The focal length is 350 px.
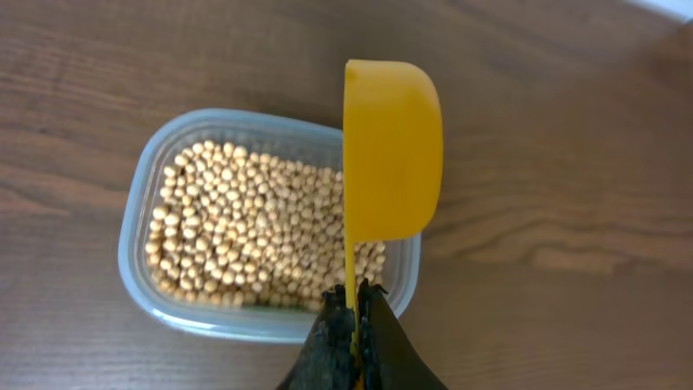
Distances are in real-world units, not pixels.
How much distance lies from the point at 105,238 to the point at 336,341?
22.1 cm

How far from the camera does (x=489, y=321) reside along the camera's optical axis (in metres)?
0.296

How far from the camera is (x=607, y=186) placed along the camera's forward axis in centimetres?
36.8

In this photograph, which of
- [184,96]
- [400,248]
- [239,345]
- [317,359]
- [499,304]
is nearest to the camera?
[317,359]

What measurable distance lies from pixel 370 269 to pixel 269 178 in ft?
0.281

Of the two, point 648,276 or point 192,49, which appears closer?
point 192,49

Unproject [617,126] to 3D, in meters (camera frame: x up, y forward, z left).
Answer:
(0.075, 0.391, -0.309)

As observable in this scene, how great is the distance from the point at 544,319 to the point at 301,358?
0.319 meters

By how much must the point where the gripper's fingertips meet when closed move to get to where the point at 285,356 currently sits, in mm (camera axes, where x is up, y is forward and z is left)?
(-80, 150, 40)

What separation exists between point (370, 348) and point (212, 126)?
162 mm

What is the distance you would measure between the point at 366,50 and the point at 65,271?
282 millimetres

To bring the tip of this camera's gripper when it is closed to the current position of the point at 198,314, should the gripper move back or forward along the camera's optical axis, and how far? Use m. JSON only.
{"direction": "forward", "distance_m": 0.078}

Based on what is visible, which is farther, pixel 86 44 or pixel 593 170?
pixel 593 170

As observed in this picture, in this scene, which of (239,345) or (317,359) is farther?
(239,345)

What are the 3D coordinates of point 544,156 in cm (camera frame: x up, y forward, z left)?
(3.7, 35.0, -20.2)

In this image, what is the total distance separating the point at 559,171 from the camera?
1.157 ft

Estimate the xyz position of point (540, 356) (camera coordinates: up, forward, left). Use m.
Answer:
(-0.142, 0.303, -0.172)

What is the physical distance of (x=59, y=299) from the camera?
21.5 centimetres

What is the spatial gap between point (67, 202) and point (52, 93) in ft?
0.252

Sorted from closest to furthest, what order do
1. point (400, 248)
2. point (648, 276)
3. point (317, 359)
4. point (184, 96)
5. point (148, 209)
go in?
point (317, 359)
point (148, 209)
point (400, 248)
point (184, 96)
point (648, 276)

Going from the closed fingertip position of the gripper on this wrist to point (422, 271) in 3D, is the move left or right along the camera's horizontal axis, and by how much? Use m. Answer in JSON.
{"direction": "right", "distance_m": 0.065}

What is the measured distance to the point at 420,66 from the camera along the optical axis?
0.330 metres

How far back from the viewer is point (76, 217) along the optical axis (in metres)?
0.227

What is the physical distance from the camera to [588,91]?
0.389m

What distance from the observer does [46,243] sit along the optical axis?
219 millimetres

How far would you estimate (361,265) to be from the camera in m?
0.217

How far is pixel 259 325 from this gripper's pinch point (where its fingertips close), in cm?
9.9
